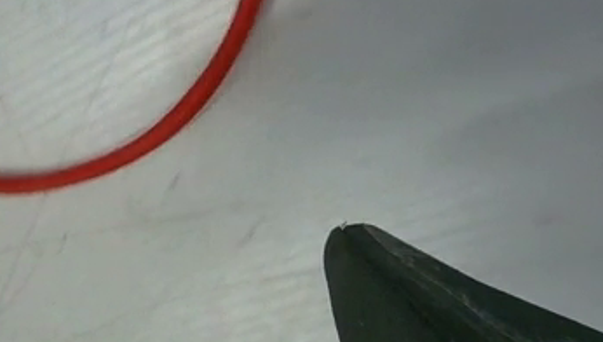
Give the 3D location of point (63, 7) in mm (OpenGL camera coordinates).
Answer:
(-68, 47, -209)

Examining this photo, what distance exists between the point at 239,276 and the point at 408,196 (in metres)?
0.054

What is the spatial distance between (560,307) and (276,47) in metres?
0.096

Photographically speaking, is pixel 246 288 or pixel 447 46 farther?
pixel 246 288

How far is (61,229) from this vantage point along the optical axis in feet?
0.766

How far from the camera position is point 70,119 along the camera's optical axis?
220 millimetres

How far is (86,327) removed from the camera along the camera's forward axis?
0.244 m

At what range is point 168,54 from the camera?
20.7 centimetres

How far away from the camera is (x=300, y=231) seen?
0.216 meters

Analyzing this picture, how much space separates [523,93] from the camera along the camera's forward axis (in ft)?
0.635

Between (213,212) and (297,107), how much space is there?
4.0 centimetres

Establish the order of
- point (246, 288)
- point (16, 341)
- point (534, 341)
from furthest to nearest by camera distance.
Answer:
point (16, 341) → point (246, 288) → point (534, 341)

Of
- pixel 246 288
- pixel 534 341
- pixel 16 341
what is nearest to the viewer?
pixel 534 341

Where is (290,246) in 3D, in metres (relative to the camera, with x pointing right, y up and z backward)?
(-0.004, -0.021, -0.219)

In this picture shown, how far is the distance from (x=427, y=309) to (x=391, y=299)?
13 millimetres

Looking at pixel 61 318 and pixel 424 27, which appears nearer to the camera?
pixel 424 27

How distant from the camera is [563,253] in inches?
8.03

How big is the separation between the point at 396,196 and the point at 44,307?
12.2 centimetres

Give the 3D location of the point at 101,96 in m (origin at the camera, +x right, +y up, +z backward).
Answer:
(-0.058, 0.022, -0.216)

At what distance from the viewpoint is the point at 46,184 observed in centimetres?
22.8

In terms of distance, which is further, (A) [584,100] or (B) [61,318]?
(B) [61,318]

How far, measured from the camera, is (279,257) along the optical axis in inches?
8.67
